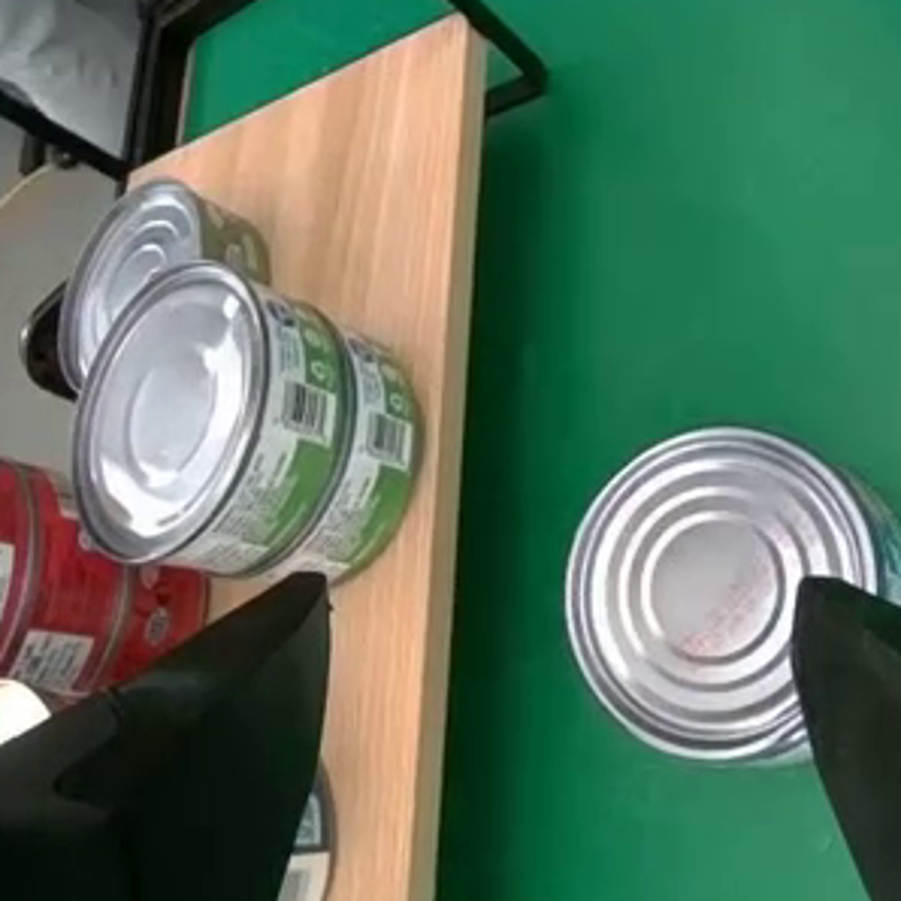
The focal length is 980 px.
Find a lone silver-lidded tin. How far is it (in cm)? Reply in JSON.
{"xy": [733, 588], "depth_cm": 23.8}
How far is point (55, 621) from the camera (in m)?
0.29
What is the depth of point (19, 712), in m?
0.24
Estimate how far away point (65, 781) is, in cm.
6.3
